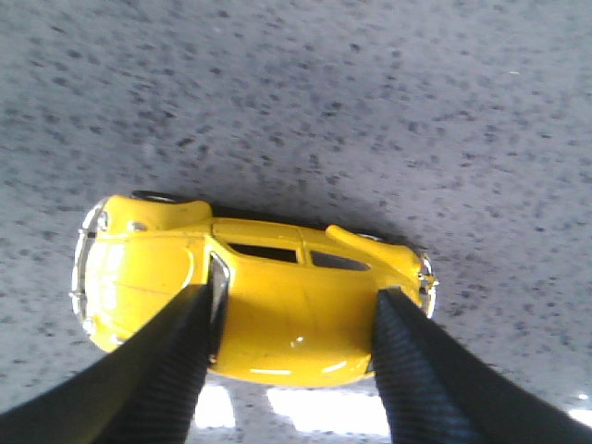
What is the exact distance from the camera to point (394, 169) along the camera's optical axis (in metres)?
0.15

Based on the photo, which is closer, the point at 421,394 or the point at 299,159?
the point at 421,394

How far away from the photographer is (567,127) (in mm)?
158

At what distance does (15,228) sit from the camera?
134 mm

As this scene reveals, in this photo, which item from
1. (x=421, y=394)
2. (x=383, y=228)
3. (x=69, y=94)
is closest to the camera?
(x=421, y=394)

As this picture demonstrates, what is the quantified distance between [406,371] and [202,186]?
81mm

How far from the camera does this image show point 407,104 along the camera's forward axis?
148mm

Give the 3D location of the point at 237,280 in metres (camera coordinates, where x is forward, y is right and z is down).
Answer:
(0.110, -0.013, 0.017)

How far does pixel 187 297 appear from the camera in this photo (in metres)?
0.10

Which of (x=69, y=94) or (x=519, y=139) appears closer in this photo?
(x=69, y=94)

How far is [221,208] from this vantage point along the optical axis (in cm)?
14.3

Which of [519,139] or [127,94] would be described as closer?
[127,94]

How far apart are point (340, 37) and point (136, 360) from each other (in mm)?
110

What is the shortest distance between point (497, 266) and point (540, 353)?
0.04m

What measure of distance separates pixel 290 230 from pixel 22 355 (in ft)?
0.29

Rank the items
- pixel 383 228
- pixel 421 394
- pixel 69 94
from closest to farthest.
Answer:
pixel 421 394 < pixel 69 94 < pixel 383 228

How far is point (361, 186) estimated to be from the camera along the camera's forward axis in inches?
5.88

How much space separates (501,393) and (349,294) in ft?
0.16

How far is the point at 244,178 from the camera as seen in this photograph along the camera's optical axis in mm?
143

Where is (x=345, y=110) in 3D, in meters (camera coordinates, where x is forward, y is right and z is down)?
(0.145, 0.017, -0.032)

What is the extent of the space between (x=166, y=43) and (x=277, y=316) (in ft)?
0.28

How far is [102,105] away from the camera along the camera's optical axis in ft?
0.44

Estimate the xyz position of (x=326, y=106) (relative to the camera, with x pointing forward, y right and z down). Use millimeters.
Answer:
(144, 11, -33)
